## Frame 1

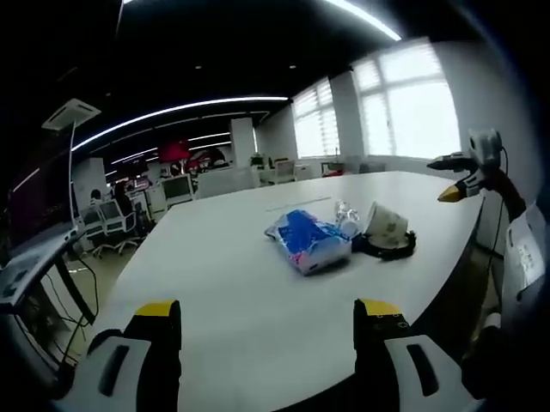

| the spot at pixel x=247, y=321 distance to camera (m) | 0.20 |
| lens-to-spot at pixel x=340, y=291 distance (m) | 0.23 |
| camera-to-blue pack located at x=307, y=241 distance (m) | 0.30 |
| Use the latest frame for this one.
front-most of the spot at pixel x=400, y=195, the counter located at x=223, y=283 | counter located at x=223, y=283 |
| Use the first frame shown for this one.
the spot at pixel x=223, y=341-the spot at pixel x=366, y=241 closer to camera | spot at pixel x=223, y=341 |
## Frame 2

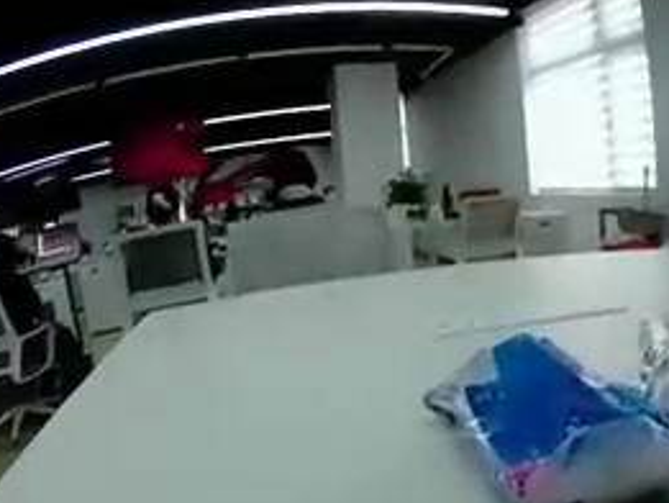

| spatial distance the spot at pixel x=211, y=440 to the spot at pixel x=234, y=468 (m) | 0.07 |
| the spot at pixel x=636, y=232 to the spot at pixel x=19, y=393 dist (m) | 3.86 |
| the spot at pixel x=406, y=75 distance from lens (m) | 6.77 |
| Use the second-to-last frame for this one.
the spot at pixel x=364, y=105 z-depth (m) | 2.35 |
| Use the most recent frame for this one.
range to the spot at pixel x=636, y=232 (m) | 2.93 |
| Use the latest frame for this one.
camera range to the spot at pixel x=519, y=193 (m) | 5.06 |
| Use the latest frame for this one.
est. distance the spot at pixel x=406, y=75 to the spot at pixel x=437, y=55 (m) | 0.69 |
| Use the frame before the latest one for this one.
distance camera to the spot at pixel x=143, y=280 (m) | 0.29 |
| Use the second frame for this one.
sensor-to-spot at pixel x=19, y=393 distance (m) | 2.86 |
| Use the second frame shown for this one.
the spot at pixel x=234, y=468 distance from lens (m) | 0.36 |
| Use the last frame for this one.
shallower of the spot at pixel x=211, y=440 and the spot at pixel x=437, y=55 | spot at pixel x=211, y=440 |
